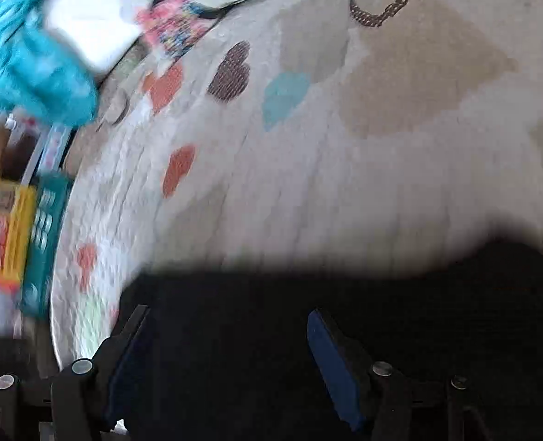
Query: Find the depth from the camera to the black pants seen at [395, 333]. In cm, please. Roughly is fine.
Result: 11 cm or so.
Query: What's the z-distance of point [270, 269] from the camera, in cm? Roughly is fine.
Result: I'd estimate 16 cm.
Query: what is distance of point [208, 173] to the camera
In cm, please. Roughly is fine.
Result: Around 26 cm.
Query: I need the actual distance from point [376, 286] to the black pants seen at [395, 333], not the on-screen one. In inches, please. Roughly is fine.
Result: Estimated: 1 in.
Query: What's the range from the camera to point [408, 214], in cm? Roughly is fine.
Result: Maybe 12 cm.
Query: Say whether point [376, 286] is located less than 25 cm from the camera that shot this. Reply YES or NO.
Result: YES
